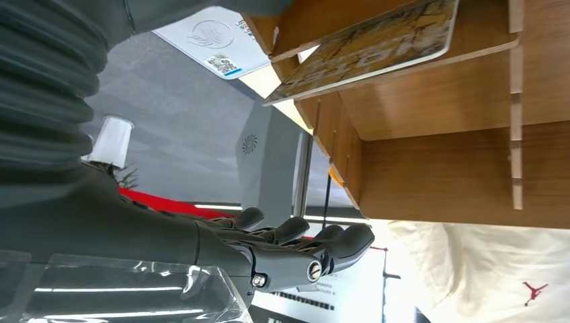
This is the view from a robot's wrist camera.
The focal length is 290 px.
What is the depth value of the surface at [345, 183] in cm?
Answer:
20.8
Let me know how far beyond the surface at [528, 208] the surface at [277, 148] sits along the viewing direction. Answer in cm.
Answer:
89.0
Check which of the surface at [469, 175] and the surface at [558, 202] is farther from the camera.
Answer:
surface at [469, 175]
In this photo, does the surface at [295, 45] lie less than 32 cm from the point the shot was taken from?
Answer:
Yes
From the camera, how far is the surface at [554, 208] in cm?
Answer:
15.9
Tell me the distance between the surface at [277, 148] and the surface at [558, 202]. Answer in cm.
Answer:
91.6
